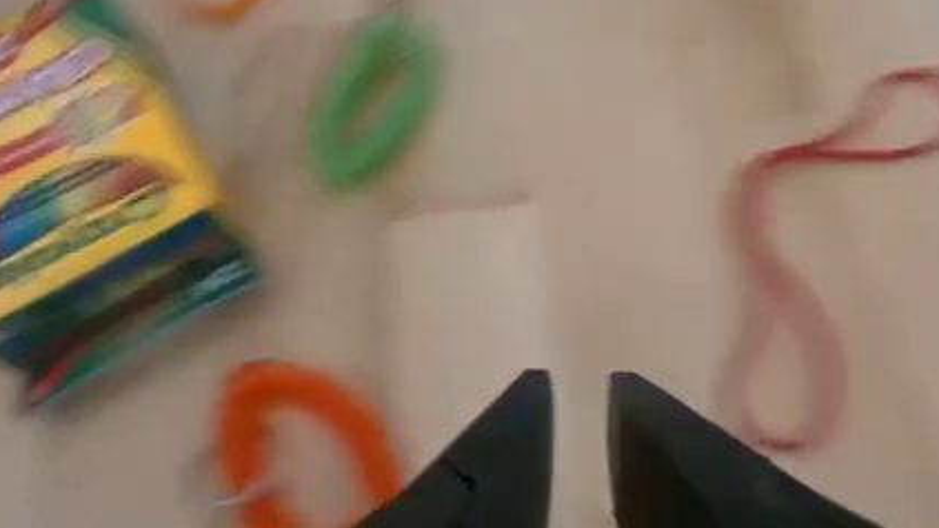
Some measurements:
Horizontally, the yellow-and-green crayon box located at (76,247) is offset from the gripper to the left.
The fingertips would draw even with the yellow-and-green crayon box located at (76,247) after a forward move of 0.078m.
